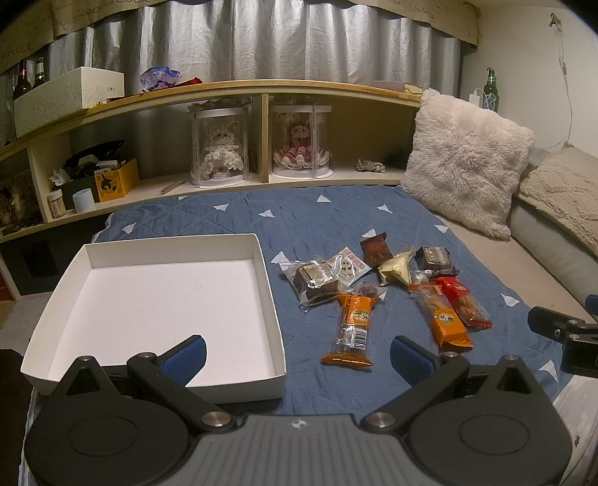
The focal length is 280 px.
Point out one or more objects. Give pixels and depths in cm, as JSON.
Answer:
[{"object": "empty white box", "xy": [270, 311], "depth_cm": 34.0}, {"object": "fluffy pillow", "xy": [467, 160], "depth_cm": 58.9}, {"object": "cookie packet", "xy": [350, 265], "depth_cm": 47.4}, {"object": "gold packet", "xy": [395, 267], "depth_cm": 45.4}, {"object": "red pack", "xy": [463, 303], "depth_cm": 37.7}, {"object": "orange snack pack", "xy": [353, 325], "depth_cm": 34.7}]

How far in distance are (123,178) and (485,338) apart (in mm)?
947

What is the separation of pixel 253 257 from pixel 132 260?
0.708ft

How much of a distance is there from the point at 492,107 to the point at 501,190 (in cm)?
66.2

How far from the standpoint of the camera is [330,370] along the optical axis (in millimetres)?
322

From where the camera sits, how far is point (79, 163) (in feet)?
2.075

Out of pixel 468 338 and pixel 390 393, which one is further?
pixel 468 338

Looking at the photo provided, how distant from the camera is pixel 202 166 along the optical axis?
0.687 metres

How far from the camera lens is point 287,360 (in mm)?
329

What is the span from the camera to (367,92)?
62.8 centimetres

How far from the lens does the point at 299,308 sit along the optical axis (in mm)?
406

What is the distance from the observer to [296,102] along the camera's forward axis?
0.658 metres

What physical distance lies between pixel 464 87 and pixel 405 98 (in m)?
0.734

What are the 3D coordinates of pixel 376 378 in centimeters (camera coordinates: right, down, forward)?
(9.5, 12.7, 31.1)

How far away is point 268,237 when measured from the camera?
0.537 m

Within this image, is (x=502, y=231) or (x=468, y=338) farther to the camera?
(x=502, y=231)

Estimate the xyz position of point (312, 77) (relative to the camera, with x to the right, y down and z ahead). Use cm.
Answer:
(5.6, -72.2, 84.3)
